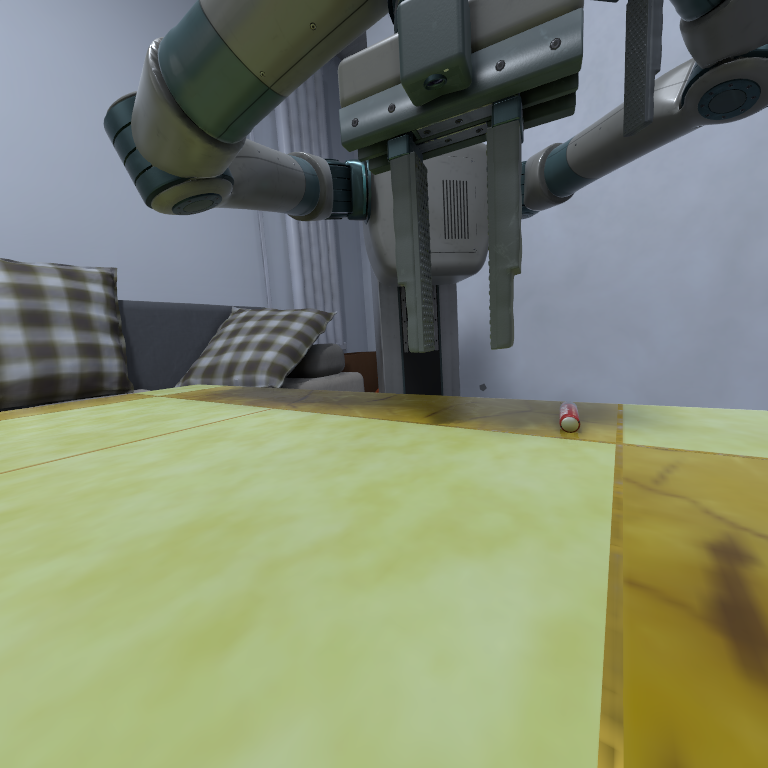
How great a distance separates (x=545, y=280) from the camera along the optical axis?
135.4cm

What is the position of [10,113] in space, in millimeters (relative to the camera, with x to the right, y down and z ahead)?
(-1297, -939, 1151)

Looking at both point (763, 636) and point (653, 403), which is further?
point (653, 403)

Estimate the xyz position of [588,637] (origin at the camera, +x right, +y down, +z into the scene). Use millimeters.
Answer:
(39, 49, 64)

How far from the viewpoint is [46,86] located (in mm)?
1221

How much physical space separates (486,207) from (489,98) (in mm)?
680

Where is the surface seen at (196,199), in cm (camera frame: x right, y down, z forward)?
(-21.1, -20.8, 37.4)

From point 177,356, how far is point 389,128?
1.52 metres

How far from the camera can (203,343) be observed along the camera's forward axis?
4.954 ft

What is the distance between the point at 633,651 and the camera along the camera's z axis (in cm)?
6.0

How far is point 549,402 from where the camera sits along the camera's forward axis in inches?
10.76

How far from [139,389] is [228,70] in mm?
1340

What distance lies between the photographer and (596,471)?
13.7 cm

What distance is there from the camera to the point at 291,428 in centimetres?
24.3

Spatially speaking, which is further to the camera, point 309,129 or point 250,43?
point 309,129

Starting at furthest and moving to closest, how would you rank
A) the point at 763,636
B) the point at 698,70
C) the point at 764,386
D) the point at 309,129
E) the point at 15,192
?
the point at 309,129 > the point at 15,192 > the point at 764,386 > the point at 698,70 > the point at 763,636

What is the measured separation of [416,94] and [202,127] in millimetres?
217

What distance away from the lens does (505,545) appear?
93 mm

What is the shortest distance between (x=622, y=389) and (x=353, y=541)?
1.47m

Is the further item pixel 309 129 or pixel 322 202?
pixel 309 129

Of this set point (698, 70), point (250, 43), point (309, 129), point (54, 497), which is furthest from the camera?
point (309, 129)

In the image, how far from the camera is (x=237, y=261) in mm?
1839

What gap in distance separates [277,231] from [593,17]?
1.68 m
